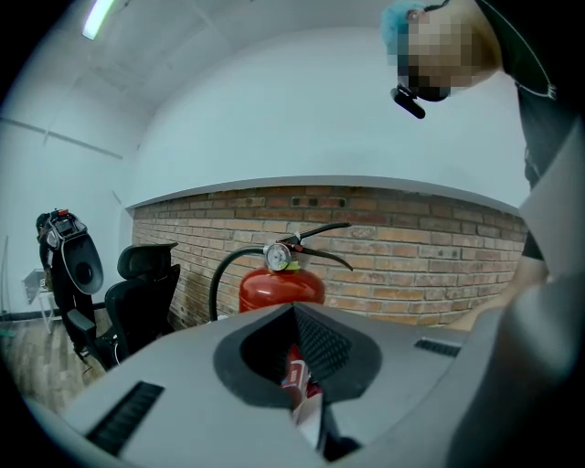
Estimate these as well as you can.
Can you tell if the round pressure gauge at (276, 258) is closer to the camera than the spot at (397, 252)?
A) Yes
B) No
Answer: A
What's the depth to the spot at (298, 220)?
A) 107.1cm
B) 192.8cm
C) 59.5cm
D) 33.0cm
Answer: C
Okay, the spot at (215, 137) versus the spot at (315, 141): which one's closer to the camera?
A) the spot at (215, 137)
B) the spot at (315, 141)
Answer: B
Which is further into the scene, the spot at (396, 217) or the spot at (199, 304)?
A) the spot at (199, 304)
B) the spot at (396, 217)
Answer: A
